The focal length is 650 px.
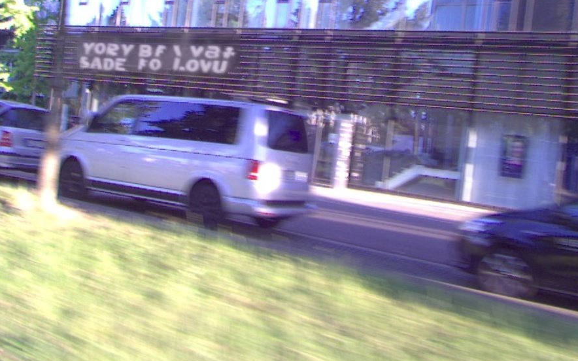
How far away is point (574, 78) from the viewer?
57.3 feet

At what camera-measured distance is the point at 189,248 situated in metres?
7.61

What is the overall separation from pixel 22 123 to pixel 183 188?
16.5 feet

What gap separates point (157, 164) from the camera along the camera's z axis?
10.1 metres

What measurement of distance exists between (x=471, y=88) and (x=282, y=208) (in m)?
11.1

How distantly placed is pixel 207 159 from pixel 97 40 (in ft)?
62.0

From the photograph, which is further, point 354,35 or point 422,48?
point 354,35

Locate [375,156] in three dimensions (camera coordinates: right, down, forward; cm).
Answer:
(325, -88, 2400)

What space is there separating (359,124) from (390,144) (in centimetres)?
257

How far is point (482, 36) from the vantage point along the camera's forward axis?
18697 mm

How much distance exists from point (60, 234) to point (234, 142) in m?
2.72

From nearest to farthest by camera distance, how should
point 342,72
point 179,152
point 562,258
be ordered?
1. point 562,258
2. point 179,152
3. point 342,72

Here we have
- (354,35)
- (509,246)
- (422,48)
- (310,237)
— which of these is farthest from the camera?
(354,35)

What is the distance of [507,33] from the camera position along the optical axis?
67.9 ft

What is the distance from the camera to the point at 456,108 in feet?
63.2

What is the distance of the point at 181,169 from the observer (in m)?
9.87

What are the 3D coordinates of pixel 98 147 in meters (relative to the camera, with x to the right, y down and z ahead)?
(-3.20, -0.54, 10.92)

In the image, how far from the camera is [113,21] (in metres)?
29.7

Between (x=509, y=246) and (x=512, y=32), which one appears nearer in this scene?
(x=509, y=246)

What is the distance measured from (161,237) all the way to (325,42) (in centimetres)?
1426

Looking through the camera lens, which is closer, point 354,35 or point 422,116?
point 354,35

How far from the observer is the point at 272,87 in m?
24.1

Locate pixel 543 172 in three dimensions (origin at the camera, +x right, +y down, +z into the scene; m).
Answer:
(7.23, -0.21, 18.12)
